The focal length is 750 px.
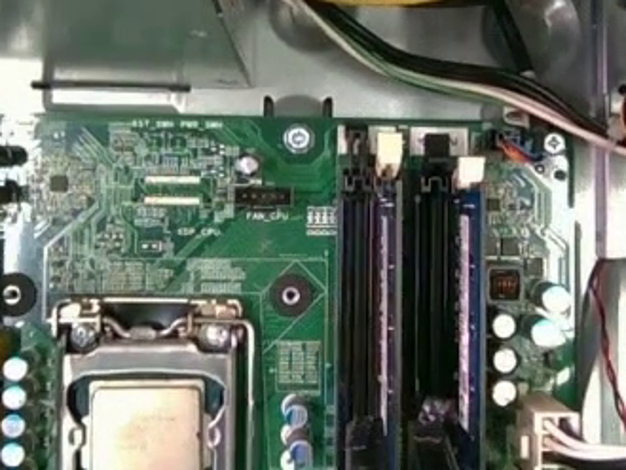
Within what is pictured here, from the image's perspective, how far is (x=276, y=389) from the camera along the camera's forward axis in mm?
214

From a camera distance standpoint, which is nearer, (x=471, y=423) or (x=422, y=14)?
(x=471, y=423)

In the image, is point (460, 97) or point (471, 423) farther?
point (460, 97)

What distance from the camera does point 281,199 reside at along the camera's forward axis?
0.674ft

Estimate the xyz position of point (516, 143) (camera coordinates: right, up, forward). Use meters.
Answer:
(0.056, 0.025, 0.203)

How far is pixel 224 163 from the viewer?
210mm

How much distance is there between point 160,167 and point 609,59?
136mm

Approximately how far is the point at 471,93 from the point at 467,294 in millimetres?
56

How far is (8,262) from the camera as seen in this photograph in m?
0.21

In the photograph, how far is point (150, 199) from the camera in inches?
8.26

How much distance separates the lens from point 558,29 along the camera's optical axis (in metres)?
0.22

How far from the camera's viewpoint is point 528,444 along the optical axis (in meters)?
0.20

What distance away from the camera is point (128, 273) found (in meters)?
0.21

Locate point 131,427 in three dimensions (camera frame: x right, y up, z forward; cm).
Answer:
(-4.8, -5.0, 20.7)

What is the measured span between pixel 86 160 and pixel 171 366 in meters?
0.06

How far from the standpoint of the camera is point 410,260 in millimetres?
205

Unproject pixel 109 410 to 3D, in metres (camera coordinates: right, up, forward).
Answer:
(-0.053, -0.046, 0.206)

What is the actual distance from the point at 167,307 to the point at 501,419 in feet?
0.31

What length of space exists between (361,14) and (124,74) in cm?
6.9

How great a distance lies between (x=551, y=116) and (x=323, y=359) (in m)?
0.09
